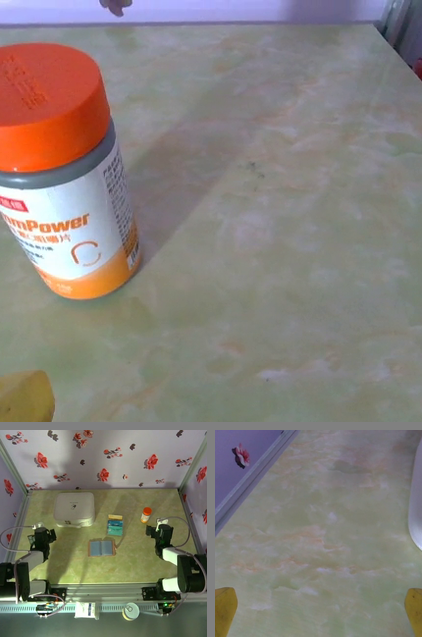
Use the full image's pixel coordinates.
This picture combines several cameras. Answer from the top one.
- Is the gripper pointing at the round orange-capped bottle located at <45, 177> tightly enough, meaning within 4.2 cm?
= nope
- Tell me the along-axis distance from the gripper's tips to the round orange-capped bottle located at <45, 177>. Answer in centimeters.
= 5.6
